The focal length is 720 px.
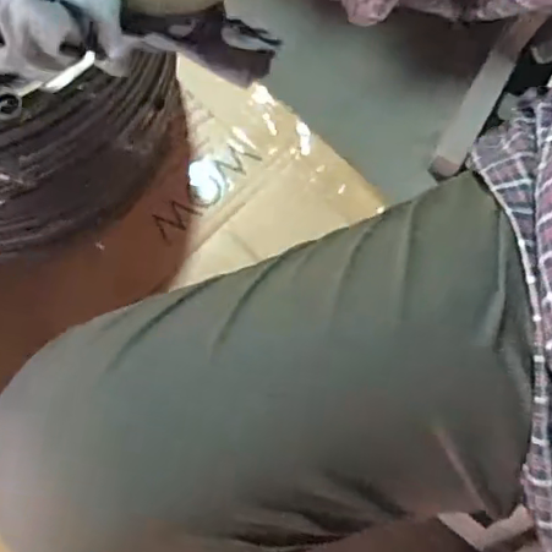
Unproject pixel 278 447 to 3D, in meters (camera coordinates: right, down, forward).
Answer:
(0.000, 0.078, 0.334)

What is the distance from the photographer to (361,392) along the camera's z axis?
345 millimetres

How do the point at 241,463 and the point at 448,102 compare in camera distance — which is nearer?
the point at 241,463

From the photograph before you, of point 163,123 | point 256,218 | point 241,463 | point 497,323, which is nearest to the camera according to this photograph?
point 241,463

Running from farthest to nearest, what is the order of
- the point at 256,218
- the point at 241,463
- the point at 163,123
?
1. the point at 256,218
2. the point at 163,123
3. the point at 241,463

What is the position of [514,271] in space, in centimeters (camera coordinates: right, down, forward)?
(11.5, -0.3, 37.2)

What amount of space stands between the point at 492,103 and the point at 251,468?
2.075 ft

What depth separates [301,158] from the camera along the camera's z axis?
34.03 inches

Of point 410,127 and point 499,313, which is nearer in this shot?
point 499,313

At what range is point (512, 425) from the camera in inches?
14.69

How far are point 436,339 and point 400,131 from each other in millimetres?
571

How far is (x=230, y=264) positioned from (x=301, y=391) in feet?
1.550

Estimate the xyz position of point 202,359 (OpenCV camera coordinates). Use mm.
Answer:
(-35, 38, 331)

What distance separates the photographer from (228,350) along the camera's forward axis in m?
0.334

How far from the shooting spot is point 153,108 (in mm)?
682

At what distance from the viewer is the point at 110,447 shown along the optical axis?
31.3cm

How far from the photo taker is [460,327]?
357 mm

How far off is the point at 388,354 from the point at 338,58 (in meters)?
0.595

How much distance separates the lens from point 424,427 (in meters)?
0.358

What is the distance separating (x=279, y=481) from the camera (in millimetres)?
335

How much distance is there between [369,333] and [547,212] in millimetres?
105

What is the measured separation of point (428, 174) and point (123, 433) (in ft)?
2.126

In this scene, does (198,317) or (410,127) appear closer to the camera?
(198,317)
